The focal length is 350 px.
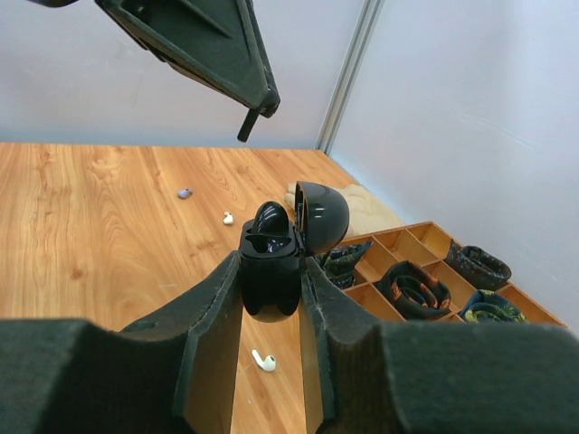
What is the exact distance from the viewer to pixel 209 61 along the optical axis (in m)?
0.172

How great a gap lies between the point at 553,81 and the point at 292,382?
1.844ft

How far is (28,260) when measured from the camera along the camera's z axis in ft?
1.355

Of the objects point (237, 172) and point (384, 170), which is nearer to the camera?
point (237, 172)

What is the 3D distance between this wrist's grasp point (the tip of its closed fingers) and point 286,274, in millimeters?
39

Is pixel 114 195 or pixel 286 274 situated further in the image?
pixel 114 195

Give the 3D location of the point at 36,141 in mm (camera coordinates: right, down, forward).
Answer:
(-467, -137, 650)

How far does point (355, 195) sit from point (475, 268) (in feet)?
0.885

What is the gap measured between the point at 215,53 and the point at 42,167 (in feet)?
1.771

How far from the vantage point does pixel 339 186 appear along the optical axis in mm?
803

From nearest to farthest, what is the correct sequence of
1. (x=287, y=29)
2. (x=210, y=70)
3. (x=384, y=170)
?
(x=210, y=70) < (x=287, y=29) < (x=384, y=170)

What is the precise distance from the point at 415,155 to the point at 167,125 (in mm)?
528

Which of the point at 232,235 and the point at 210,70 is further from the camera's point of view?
the point at 232,235

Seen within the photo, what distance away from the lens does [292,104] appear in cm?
86.3

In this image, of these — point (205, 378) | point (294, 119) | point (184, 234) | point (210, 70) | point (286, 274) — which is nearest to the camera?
point (205, 378)

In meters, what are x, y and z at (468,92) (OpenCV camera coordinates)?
(0.327, -0.220, 0.629)

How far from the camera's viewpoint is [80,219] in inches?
19.45

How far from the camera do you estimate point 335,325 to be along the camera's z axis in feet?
0.249

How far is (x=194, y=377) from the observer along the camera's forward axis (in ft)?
0.211

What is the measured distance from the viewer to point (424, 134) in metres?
0.712

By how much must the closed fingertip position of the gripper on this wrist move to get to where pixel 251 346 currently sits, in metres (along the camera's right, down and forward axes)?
(-0.033, 0.130, 0.249)

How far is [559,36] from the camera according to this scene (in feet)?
1.666

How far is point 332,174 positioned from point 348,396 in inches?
32.14

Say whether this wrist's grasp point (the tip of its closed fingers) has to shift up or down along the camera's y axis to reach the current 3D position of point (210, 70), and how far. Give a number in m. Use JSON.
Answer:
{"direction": "up", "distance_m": 0.090}

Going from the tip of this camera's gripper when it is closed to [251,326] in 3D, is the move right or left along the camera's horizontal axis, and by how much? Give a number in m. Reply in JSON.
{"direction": "left", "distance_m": 0.035}

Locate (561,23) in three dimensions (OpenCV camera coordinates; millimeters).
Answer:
(397, -276, 506)

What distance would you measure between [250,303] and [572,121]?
1.959 feet
